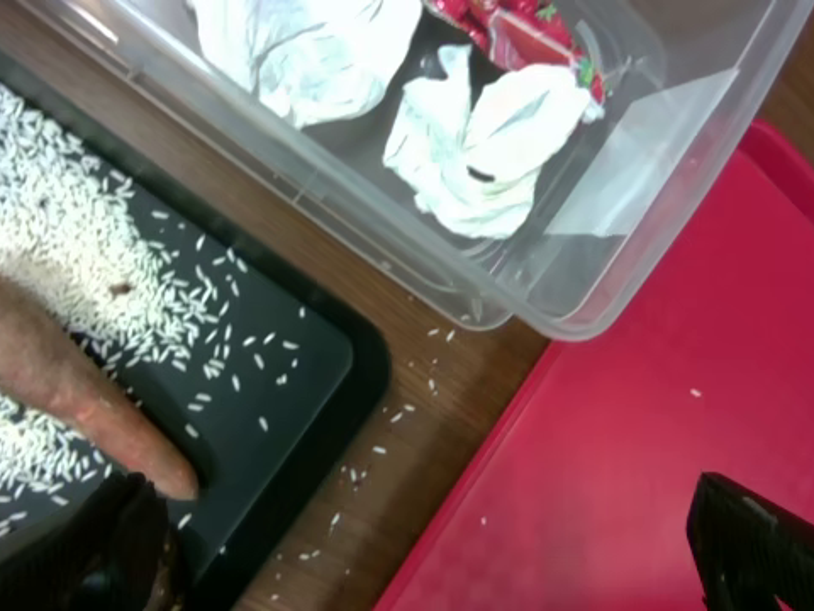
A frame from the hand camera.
### my fingertips and the red serving tray at x=774, y=372, less than 30 in apart? Return a boolean.
true

### Tell me how much farther the gripper must advance to line up with the black tray at x=262, y=467. Report lengths in inches. Round it.
approximately 5 in

### Should you shift left or right to be lined up with the black tray at x=262, y=467?
left

